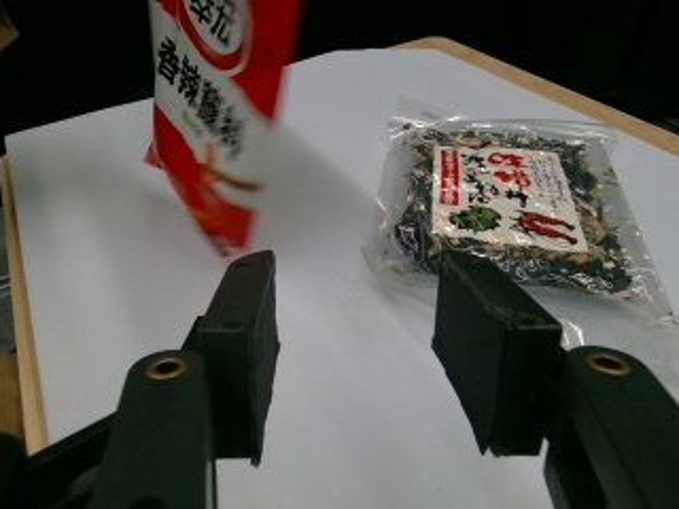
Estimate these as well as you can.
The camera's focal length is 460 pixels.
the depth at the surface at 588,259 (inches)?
11.6 inches

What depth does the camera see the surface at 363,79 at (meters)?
0.529 meters

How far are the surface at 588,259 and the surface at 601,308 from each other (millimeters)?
40 millimeters

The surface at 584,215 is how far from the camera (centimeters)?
32.7 centimeters

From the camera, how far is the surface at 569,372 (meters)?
0.068 meters

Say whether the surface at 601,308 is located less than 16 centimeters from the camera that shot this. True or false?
False

